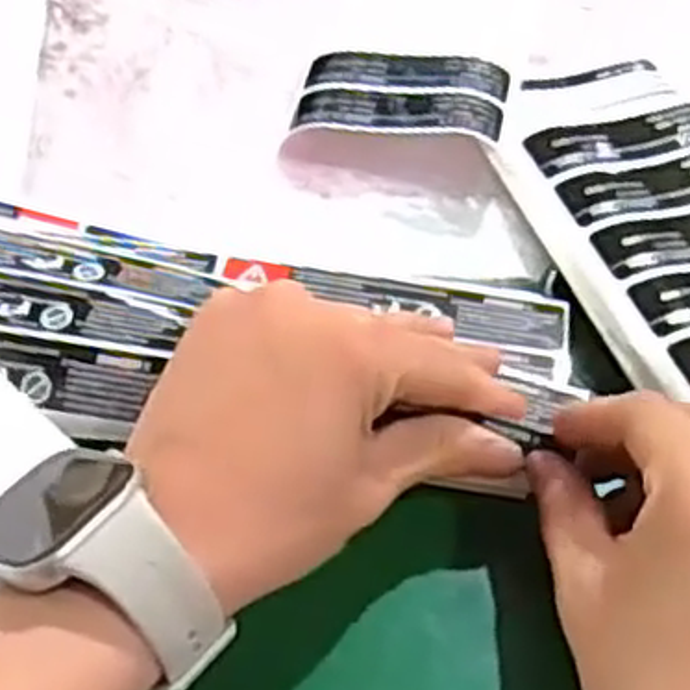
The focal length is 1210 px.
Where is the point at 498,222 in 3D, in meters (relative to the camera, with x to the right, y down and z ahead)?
(0.059, -0.047, 0.461)

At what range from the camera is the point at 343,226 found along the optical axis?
0.451 meters

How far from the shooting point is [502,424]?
360 mm

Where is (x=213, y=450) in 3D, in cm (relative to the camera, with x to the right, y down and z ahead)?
(-3.3, 2.7, 31.0)

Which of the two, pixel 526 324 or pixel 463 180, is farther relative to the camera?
pixel 463 180

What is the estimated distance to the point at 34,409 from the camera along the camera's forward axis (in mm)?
378

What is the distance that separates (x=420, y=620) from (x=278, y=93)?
0.771 feet

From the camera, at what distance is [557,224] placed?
43.5 centimetres

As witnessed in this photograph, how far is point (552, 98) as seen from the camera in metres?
0.482

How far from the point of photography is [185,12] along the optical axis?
0.527 meters

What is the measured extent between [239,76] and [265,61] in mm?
13

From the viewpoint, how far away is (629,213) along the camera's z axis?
430 millimetres

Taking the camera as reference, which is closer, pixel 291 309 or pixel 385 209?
pixel 291 309

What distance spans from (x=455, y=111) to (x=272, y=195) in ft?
0.250

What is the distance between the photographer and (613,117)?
470mm

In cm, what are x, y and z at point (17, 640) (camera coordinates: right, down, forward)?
(-7.5, 6.8, 28.0)

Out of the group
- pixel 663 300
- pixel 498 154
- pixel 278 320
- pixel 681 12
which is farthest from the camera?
pixel 681 12

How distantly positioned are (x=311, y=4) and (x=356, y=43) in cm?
3.8

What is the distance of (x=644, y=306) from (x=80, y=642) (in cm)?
21.9

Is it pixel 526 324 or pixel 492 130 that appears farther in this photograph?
pixel 492 130

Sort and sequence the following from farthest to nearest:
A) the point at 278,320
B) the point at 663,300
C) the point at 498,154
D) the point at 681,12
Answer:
the point at 681,12 > the point at 498,154 > the point at 663,300 > the point at 278,320

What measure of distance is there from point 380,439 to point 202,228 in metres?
0.144

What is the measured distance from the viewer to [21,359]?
15.15 inches
